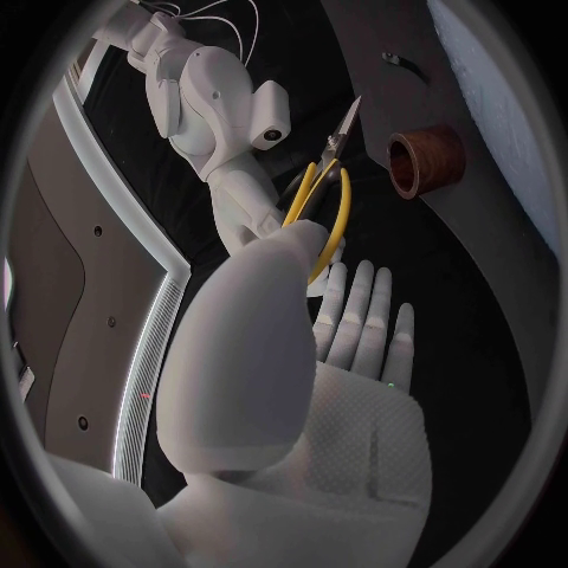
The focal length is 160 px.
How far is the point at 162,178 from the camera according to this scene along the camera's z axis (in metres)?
0.927

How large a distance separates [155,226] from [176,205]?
30.8 cm

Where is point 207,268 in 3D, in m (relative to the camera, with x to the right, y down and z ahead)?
(-0.688, -0.120, 1.328)

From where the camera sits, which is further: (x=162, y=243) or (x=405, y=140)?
(x=162, y=243)

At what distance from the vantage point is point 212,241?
133.1cm

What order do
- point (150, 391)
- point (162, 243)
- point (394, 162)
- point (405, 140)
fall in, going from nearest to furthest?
1. point (405, 140)
2. point (394, 162)
3. point (150, 391)
4. point (162, 243)

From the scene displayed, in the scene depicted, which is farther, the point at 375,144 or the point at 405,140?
the point at 375,144

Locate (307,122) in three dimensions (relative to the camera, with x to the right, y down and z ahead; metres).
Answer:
(0.127, -0.757, 0.750)

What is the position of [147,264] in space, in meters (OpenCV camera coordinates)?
(-1.151, -0.136, 1.047)

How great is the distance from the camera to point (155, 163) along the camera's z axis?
846mm

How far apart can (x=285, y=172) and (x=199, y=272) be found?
1.034 m

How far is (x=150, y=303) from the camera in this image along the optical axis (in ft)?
3.405

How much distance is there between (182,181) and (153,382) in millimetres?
1239

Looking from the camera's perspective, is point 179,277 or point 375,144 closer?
point 375,144

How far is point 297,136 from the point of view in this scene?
0.815m

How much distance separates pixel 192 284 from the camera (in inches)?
53.11

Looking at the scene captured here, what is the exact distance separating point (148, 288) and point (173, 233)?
476mm

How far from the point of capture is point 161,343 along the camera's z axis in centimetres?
104.2

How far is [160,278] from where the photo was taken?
3.792 feet

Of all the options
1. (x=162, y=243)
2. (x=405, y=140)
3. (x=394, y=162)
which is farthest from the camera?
(x=162, y=243)

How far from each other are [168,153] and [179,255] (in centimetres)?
79.4

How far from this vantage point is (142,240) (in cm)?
101.7

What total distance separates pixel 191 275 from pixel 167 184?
74.3cm
